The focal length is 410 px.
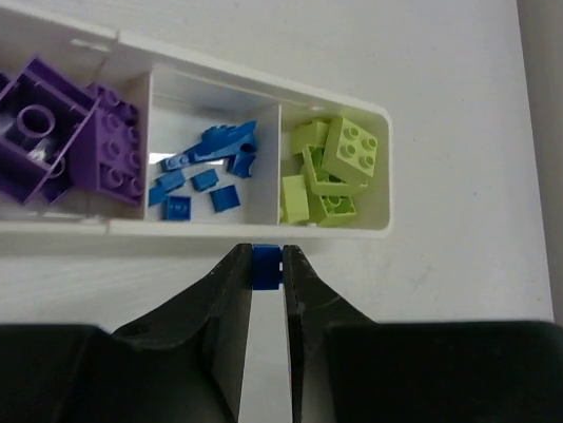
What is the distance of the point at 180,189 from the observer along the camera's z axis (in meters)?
0.272

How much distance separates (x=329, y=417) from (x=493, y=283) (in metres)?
0.526

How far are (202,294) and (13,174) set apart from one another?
13.2 cm

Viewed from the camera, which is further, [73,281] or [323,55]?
[323,55]

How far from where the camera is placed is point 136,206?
0.226m

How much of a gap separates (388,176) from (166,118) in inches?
6.43

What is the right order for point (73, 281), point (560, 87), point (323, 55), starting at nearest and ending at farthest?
1. point (73, 281)
2. point (323, 55)
3. point (560, 87)

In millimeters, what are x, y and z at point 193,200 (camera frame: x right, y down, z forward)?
(-59, -7, 278)

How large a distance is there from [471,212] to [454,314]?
122 mm

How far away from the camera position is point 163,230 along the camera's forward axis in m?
0.206

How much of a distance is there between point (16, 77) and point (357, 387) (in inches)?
7.49

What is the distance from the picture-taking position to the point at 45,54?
8.20 inches

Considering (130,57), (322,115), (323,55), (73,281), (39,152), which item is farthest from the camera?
(323,55)

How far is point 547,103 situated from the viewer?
0.606 metres

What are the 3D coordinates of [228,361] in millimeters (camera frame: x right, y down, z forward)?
(-12, 35, 97)

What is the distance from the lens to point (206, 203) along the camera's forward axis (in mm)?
283

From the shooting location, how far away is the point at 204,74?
235 millimetres

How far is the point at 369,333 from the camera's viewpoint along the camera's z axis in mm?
34

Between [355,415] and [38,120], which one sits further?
[38,120]

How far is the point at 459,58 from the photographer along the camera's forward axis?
48.9cm

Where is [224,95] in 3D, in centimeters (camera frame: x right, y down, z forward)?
(-3.6, -7.4, 26.2)

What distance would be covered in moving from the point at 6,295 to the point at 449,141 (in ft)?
1.432
